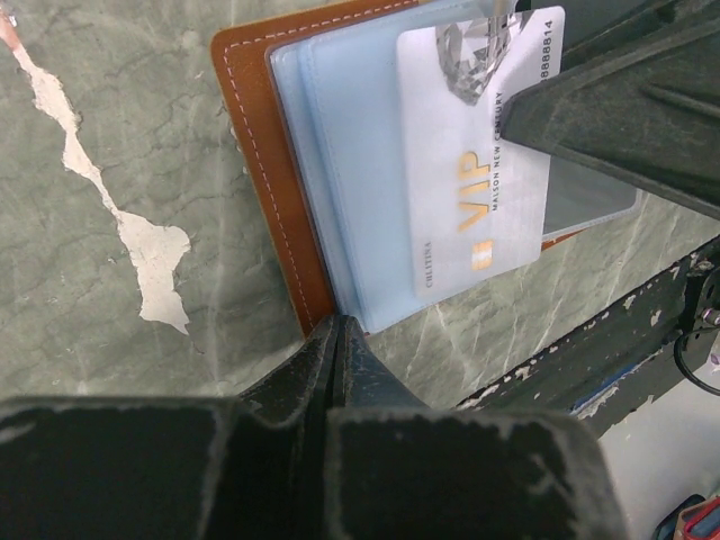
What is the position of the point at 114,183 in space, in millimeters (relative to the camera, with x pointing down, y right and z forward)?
(-22, -59, 106)

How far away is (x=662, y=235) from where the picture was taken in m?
0.239

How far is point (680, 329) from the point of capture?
0.964ft

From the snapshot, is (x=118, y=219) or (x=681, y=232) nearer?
(x=118, y=219)

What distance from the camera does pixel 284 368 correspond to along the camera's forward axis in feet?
0.316

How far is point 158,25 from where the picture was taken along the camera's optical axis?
98 millimetres

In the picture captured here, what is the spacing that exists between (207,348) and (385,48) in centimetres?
9.9

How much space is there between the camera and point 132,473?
0.030 m

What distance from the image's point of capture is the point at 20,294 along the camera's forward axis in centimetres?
10.6

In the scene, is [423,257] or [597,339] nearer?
[423,257]

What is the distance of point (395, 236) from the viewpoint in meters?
0.137

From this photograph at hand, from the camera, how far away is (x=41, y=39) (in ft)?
0.293

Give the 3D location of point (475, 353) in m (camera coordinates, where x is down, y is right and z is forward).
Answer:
(0.037, 0.053, 0.202)

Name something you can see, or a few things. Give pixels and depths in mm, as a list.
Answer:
- silver VIP credit card (478,158): 137 mm

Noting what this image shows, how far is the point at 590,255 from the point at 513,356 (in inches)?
2.42

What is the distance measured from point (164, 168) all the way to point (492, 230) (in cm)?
10.5

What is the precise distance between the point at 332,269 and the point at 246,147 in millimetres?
43

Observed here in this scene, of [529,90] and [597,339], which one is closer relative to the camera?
[529,90]
